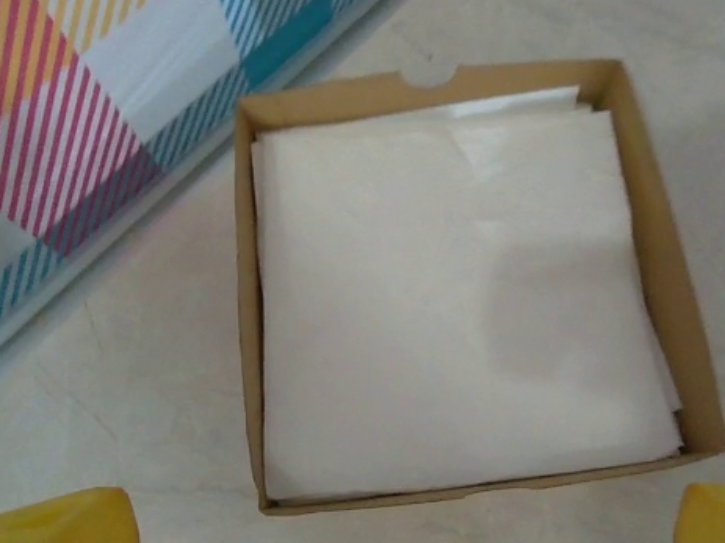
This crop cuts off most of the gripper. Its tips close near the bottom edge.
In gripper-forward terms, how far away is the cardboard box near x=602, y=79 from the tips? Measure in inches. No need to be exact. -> 11 in forward.
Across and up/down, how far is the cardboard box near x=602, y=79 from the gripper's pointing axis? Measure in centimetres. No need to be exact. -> Go 11 cm right and 3 cm up.
